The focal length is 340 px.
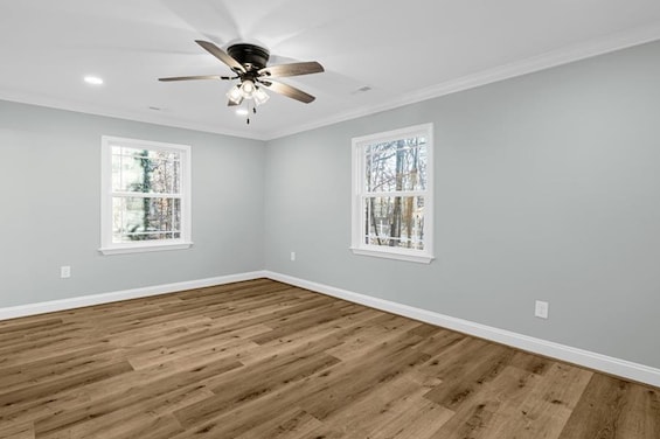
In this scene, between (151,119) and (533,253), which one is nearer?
(533,253)

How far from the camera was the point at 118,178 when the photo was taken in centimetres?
452

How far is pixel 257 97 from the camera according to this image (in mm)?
2776

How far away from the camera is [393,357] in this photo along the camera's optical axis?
2873 millimetres

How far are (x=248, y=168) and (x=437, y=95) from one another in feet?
10.7

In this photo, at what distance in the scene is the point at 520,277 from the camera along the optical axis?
3081mm

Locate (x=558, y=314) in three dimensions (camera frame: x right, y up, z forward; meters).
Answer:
(1.88, -0.78, 2.87)

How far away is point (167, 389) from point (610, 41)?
400 centimetres

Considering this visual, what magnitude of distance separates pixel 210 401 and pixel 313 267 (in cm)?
297

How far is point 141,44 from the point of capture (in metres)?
2.62

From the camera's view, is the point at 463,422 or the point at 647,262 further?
the point at 647,262

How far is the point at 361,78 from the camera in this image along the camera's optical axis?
3.37 meters

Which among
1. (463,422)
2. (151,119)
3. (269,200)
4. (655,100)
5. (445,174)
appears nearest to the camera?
(463,422)

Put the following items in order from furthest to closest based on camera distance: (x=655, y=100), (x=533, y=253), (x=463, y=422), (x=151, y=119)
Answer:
(x=151, y=119) > (x=533, y=253) > (x=655, y=100) > (x=463, y=422)

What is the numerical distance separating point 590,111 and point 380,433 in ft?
9.13

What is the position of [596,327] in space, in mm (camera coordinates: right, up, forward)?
(2053, -831, 2700)

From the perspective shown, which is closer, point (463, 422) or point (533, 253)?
point (463, 422)

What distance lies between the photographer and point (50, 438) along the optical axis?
1830mm

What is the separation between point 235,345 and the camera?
3107 mm

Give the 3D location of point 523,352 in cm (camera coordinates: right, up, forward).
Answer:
(166, -113, 300)

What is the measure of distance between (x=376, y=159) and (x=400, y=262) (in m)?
1.33

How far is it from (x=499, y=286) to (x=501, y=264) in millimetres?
209

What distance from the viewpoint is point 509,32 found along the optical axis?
245cm
